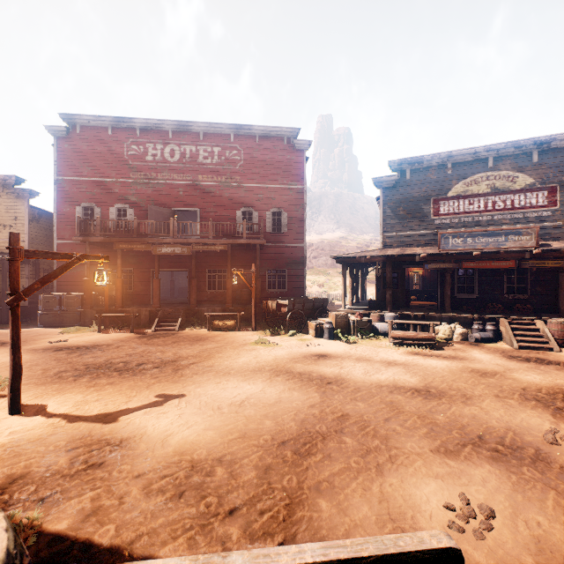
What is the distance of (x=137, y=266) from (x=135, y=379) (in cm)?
1297

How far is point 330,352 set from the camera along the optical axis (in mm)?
9945

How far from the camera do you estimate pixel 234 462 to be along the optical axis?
387 cm

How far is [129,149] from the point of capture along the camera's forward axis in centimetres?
1825

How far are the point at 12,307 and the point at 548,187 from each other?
62.8 ft

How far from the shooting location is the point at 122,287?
51.3ft

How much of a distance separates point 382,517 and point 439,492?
860 mm

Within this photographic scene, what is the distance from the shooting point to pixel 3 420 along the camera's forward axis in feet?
16.5

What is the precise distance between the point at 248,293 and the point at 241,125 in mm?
11145

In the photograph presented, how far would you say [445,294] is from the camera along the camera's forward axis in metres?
12.7

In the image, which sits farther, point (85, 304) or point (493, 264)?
point (85, 304)

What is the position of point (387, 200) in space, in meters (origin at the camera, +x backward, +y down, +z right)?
(-15.45, -4.46, 5.77)

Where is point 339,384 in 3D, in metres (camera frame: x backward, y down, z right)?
(-6.79, 2.47, 1.39)

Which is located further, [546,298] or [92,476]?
[546,298]

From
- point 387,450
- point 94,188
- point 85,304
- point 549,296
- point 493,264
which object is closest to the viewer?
point 387,450

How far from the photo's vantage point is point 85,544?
8.71ft

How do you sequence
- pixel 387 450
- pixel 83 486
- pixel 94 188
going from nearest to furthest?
pixel 83 486, pixel 387 450, pixel 94 188

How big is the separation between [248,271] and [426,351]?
8321mm

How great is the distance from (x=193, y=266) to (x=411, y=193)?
41.3ft

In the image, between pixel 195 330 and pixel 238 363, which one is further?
pixel 195 330

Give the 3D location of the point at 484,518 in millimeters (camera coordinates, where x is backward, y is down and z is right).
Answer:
(-2939, 2466, 2108)

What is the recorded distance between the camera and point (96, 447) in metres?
4.21

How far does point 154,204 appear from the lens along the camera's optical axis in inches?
725
